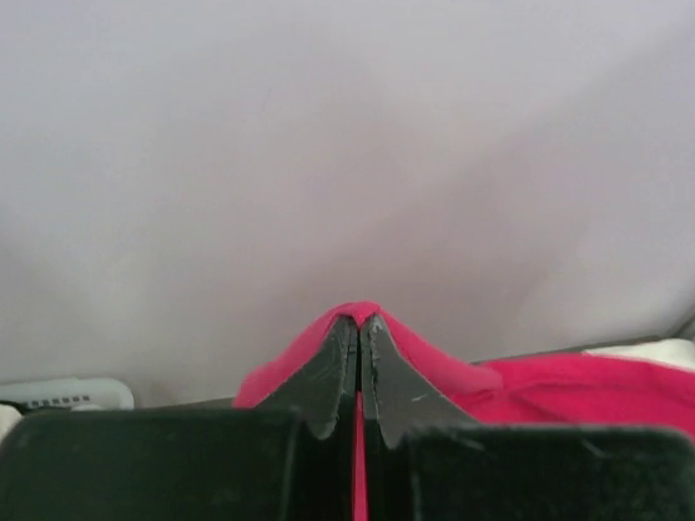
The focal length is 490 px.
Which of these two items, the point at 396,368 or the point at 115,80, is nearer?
the point at 396,368

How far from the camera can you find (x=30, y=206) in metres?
0.399

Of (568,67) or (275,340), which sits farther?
(275,340)

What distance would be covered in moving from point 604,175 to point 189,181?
1.437ft

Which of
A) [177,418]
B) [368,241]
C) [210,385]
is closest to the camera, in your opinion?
[177,418]

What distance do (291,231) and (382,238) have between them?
101mm

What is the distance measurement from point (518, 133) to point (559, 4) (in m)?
0.118

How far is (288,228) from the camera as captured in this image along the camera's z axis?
1.582 feet

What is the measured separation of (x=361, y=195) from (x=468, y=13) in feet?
0.596

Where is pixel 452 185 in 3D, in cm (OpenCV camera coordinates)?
(10.6, -7.6, 49.2)

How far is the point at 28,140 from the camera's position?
0.359 metres

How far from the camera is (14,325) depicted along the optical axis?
0.492 m

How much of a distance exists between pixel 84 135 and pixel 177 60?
9.4 cm

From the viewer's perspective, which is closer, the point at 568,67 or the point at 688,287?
the point at 568,67

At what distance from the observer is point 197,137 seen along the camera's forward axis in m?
0.389

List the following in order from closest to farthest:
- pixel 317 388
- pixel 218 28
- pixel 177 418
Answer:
pixel 177 418 → pixel 317 388 → pixel 218 28

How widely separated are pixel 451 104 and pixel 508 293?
1.089ft

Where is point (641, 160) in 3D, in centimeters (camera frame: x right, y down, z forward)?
(32.8, -11.2, 53.1)

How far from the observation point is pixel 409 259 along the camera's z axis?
56.2 centimetres

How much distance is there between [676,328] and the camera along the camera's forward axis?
0.873 m

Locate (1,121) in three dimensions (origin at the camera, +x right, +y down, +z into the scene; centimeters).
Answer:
(-24.4, -9.8, 34.5)

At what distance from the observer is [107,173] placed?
393mm

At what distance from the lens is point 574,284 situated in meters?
0.691
